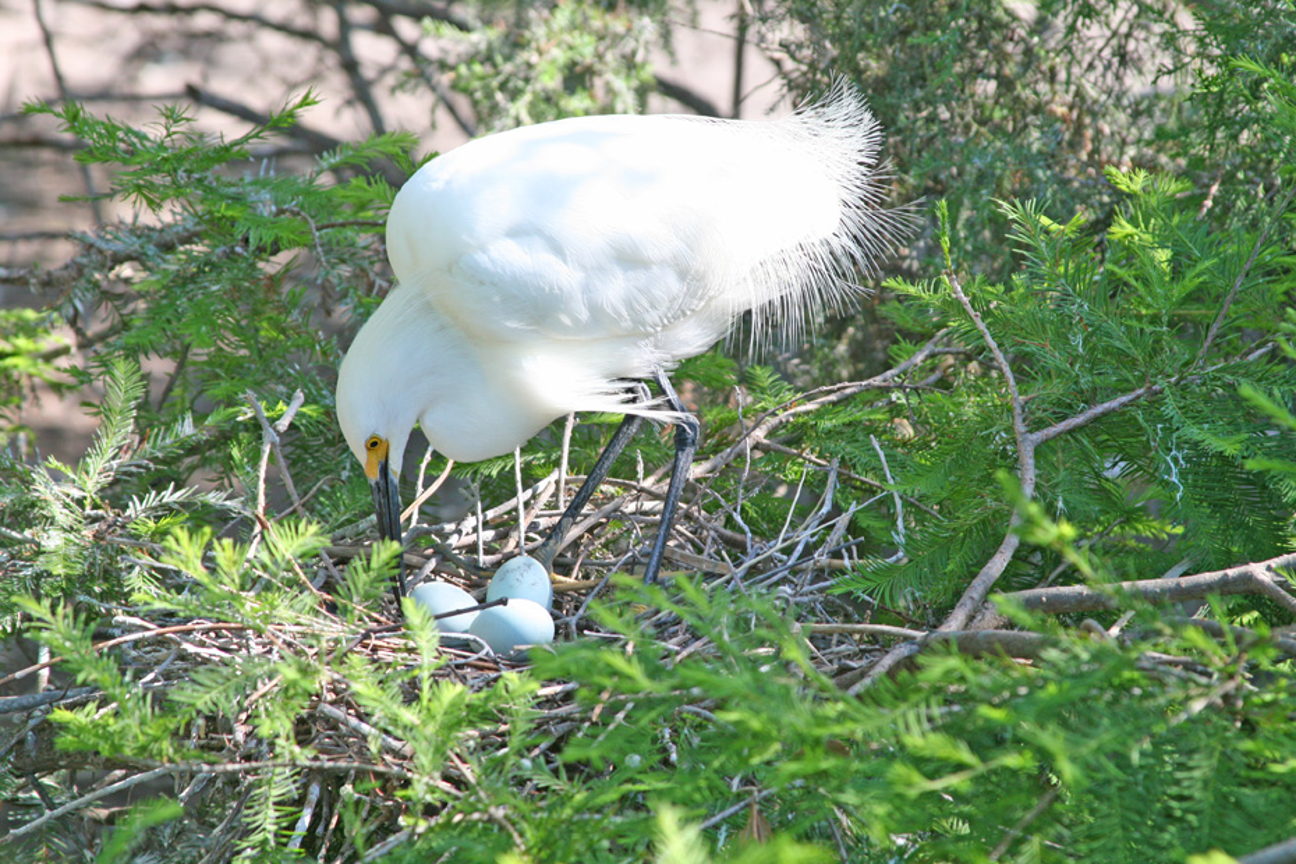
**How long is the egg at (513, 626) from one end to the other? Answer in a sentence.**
I'd guess 0.038 metres.

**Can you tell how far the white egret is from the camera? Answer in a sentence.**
Its depth is about 0.644 metres.

